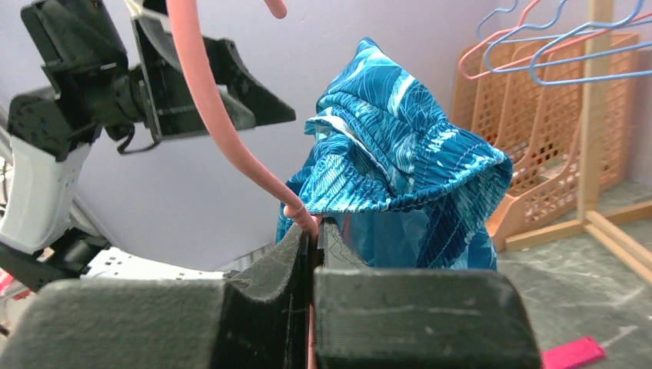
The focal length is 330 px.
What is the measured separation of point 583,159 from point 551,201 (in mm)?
115

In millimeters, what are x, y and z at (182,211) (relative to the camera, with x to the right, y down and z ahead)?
(-329, 62, 732)

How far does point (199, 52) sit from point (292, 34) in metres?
0.66

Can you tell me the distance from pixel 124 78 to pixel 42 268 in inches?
11.87

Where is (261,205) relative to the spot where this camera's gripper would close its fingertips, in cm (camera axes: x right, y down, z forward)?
(-16.1, 3.4, 63.3)

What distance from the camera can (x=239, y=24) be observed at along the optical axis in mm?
640

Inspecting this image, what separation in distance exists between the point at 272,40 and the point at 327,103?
21.08 inches

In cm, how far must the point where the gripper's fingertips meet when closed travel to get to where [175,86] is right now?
20.4

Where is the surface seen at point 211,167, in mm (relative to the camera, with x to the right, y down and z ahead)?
(-260, -34, 717)

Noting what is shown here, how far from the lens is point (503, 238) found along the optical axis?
0.57 metres

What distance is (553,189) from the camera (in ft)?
1.93

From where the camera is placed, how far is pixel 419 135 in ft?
0.53

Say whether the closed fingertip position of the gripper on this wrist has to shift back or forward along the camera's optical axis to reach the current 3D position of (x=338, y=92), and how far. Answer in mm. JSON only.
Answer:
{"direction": "forward", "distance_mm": 53}

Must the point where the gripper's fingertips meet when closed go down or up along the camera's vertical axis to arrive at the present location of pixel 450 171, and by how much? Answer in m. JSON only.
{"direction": "up", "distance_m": 0.023}

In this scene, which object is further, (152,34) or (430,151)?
(152,34)

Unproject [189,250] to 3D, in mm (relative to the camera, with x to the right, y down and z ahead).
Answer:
(-330, 156, 770)

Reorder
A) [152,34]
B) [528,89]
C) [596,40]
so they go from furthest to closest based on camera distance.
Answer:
[528,89], [596,40], [152,34]

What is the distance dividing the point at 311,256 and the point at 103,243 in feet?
1.76

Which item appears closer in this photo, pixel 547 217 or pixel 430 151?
pixel 430 151

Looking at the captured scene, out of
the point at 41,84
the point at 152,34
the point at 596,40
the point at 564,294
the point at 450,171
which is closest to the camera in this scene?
the point at 450,171

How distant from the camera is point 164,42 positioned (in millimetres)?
265

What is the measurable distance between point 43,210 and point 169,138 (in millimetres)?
265

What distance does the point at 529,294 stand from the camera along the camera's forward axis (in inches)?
19.61

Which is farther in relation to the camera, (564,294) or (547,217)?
(547,217)

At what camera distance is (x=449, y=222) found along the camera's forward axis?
155mm

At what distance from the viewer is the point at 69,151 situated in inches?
14.69

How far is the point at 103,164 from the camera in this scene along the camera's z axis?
0.65 metres
